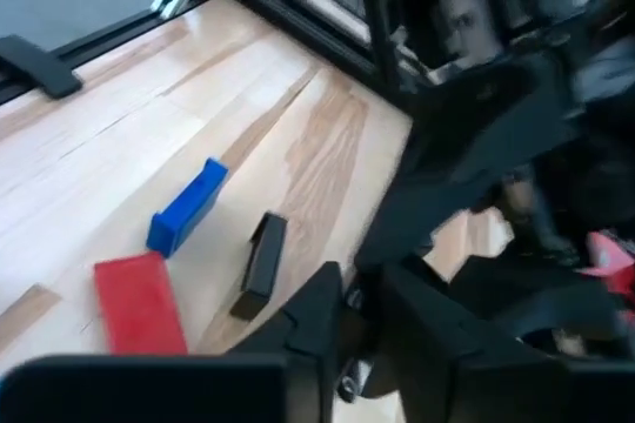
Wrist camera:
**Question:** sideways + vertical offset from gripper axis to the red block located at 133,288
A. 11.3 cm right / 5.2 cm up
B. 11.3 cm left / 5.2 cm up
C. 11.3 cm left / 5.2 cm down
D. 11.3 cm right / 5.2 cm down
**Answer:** C. 11.3 cm left / 5.2 cm down

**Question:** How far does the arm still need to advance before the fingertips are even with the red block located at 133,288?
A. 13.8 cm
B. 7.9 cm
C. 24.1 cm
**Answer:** B. 7.9 cm

